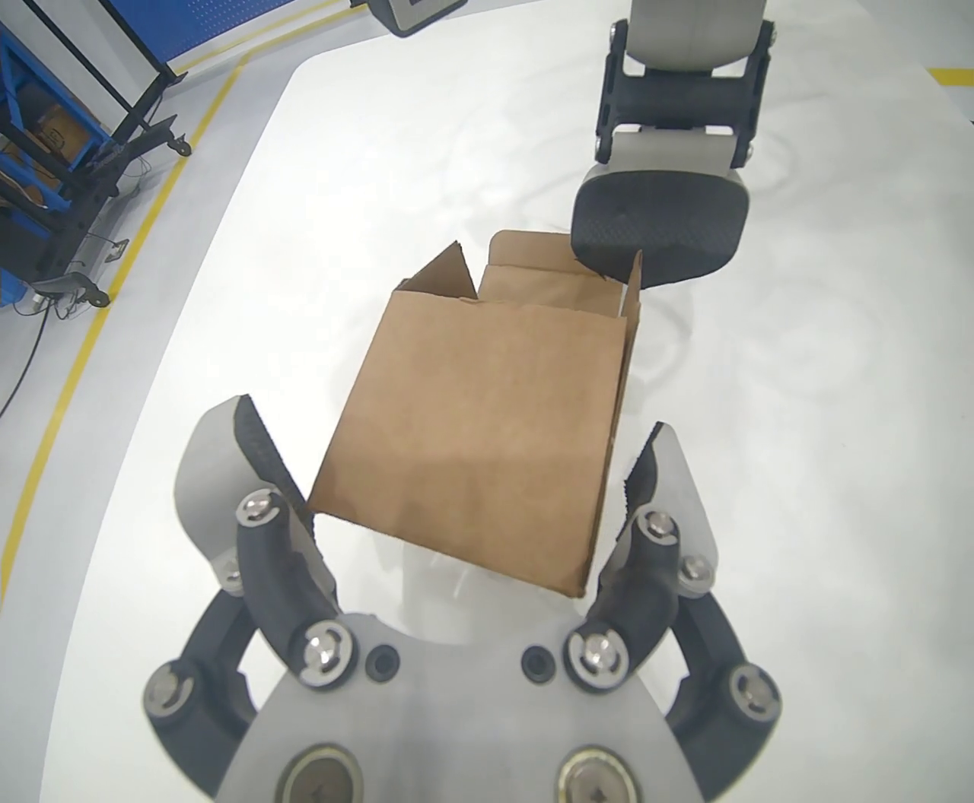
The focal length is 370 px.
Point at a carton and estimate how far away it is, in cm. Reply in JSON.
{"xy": [488, 411], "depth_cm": 10.3}
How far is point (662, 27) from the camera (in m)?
0.099
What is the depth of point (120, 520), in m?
0.218
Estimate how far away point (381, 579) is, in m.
0.173
